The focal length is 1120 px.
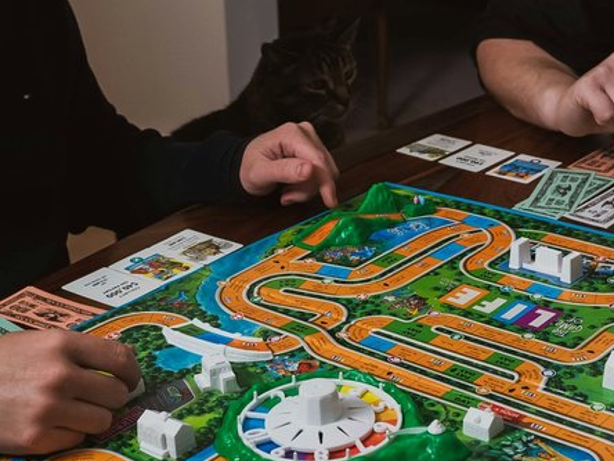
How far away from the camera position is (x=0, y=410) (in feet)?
3.40

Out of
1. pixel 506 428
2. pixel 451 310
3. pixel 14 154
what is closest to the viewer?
pixel 506 428

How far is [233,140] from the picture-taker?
164 centimetres

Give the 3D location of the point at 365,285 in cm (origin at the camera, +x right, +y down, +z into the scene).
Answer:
(7, 6, 131)

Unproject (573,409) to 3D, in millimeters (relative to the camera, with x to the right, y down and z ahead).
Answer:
(249, 167, 1038)

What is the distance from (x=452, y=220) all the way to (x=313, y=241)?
19 centimetres

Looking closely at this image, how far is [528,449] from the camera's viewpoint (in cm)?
98

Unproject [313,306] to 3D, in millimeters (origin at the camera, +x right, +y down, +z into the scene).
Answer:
(8, 85, 1267)

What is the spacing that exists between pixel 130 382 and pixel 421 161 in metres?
0.71

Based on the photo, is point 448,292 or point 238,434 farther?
point 448,292

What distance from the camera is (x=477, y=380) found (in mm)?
1096

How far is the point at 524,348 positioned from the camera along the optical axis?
1149 millimetres

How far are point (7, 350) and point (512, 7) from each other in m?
1.23

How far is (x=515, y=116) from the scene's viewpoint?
183cm

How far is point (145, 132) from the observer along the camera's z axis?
1.87m

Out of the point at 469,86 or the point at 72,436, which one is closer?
the point at 72,436

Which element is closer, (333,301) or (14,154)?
(333,301)

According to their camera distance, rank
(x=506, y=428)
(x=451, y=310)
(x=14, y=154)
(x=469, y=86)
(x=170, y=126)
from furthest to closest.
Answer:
(x=469, y=86) > (x=170, y=126) > (x=14, y=154) > (x=451, y=310) > (x=506, y=428)

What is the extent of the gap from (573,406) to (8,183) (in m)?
0.94

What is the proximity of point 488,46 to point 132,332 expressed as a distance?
99 centimetres

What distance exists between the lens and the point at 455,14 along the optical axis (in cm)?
588

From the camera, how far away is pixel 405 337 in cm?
119

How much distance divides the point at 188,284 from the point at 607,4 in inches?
38.5
